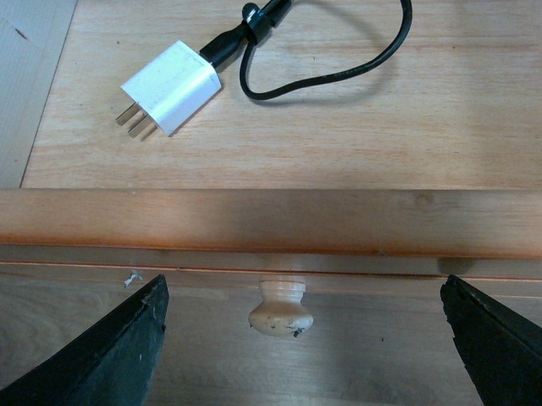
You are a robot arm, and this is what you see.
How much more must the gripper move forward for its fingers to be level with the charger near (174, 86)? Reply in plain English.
4.9 in from the fingertips.
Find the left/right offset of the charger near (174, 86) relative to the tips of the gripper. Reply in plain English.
My estimate is 2.5 in left.
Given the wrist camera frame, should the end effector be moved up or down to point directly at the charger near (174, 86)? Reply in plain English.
Up, toward the charger near (174, 86).
